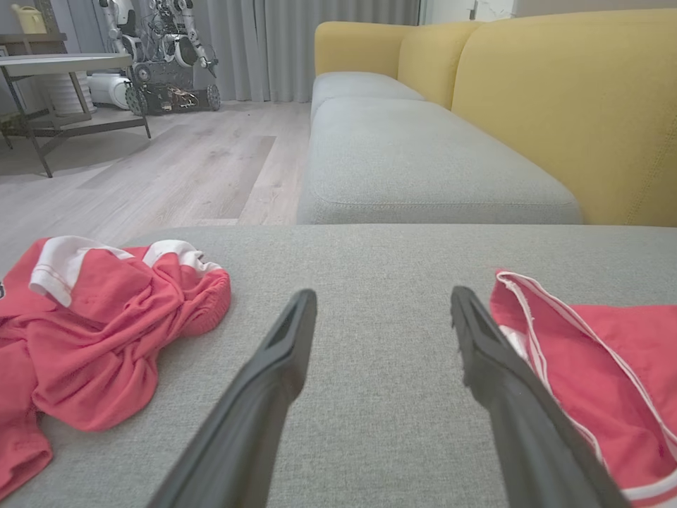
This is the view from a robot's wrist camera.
How much distance lies between pixel 14,46 and pixel 521,303, point to point? Measure in cm. Format: JSON
Answer:
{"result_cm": 308.1}
Tell me the distance between the camera and pixel 14,46. Measure in cm. Format: JSON
Answer:
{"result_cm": 217.4}
If you measured from the camera, would pixel 205,185 or pixel 521,303 be closer? Format: JSON
Answer:
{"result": "pixel 521,303"}
Give me the depth of pixel 28,392. Measure in cm. Format: JSON
Answer:
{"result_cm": 21.4}
How much greater is the camera distance to pixel 378,286 than to pixel 199,324? Measure in cm. Format: JSON
Answer:
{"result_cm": 4.5}
What's the z-distance of pixel 11,327 from the camera? Measure in cm. Format: JSON
Answer:
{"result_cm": 23.7}
